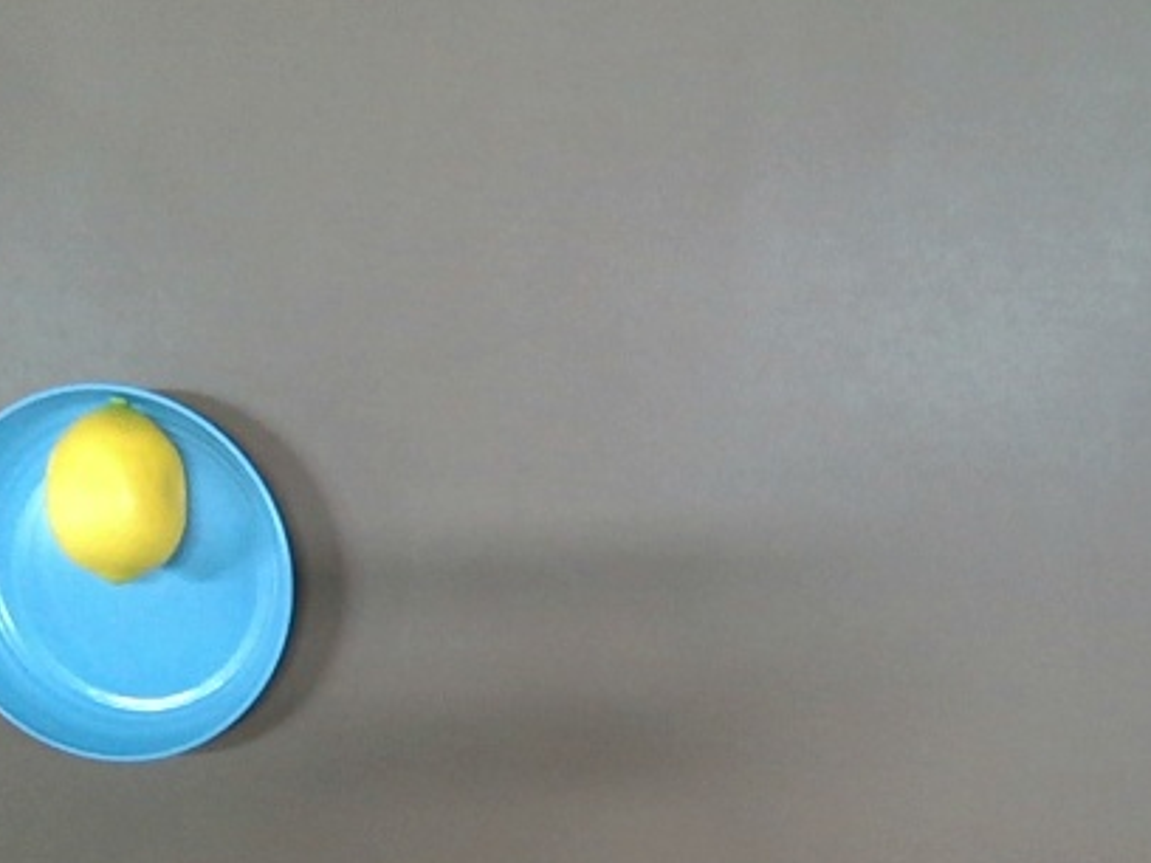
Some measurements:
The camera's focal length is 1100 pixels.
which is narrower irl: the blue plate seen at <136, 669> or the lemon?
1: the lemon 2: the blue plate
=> 1: the lemon
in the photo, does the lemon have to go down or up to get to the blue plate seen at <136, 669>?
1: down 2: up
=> 1: down
